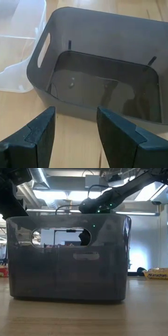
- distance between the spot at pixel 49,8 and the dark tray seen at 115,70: 21 cm.
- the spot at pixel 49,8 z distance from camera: 34 cm.
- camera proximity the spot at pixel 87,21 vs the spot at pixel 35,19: The spot at pixel 87,21.
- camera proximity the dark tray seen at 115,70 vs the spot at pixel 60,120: The spot at pixel 60,120.
